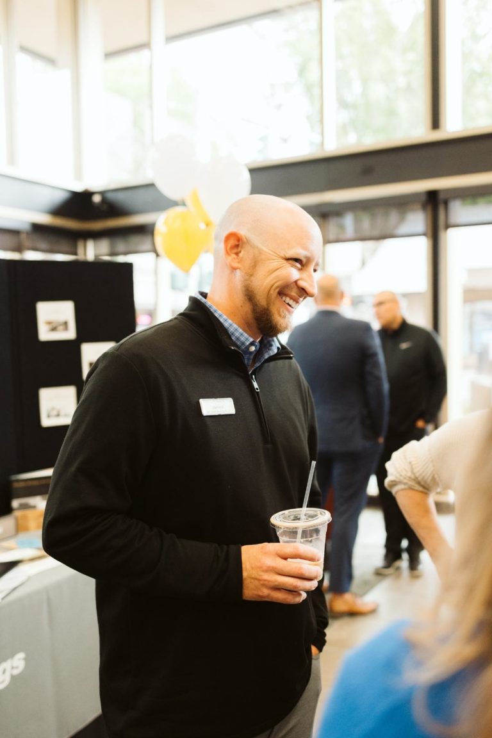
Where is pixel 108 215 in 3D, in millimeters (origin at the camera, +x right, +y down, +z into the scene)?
(-1615, -1803, 7531)

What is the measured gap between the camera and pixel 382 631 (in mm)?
658

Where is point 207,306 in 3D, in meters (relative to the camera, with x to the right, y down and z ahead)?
(-0.08, -0.13, 1.32)

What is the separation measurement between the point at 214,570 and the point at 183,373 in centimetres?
36

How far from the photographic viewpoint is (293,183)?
20.3ft

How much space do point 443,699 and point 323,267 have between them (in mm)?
5708

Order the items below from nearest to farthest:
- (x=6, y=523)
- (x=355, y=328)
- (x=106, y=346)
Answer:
(x=6, y=523) → (x=106, y=346) → (x=355, y=328)

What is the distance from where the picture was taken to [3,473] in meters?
2.56

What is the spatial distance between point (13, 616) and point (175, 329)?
1.04 m

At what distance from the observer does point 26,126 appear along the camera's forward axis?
7.20 meters

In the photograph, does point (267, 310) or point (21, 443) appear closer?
point (267, 310)

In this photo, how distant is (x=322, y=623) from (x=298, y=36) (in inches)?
242

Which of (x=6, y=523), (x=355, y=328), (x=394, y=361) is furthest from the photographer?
(x=394, y=361)

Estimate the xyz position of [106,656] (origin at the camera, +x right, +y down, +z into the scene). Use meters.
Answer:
(-0.26, 0.53, 1.19)

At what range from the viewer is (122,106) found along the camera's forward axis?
7.57 meters

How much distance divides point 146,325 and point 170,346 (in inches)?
243

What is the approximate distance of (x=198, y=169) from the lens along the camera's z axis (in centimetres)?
480

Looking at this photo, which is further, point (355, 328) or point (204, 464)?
point (355, 328)

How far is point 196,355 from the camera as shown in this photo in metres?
1.25

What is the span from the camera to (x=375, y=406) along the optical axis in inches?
140

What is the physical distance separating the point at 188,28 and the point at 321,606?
22.7 ft

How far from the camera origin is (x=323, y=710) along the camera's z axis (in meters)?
0.64
